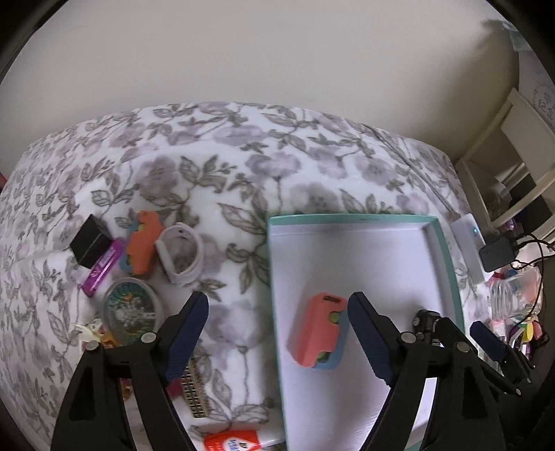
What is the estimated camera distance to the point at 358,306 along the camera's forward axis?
99mm

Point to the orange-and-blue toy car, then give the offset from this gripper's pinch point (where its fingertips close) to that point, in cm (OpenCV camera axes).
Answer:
(317, 331), offset (3.6, 4.5, 3.8)

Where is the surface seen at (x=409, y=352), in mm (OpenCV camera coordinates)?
(50, 43, 60)

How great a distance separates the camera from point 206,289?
0.641 feet

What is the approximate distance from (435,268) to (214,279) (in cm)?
27.7

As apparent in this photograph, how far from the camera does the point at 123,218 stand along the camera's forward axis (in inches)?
8.44

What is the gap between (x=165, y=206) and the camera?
8.92 inches

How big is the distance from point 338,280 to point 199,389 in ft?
0.566

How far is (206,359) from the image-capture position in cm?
16.8

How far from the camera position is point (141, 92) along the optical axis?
0.947 ft

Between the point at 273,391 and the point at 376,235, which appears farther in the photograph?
the point at 376,235

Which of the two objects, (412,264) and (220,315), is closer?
(220,315)

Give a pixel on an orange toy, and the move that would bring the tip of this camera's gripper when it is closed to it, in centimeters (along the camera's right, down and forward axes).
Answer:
(142, 243), offset (-13.6, -3.0, 5.6)

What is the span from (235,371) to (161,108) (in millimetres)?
435

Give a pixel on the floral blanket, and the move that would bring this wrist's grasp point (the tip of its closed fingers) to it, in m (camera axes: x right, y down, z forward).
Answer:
(243, 156), offset (-0.044, -0.143, 0.135)

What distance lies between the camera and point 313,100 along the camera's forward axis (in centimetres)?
32.7

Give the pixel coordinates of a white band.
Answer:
(180, 253)

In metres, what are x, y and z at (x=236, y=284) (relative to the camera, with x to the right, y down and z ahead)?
(-0.039, 0.044, 0.201)

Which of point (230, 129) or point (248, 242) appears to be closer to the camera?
point (248, 242)

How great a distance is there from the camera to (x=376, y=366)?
0.235ft

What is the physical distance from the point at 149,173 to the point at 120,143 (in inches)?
4.91
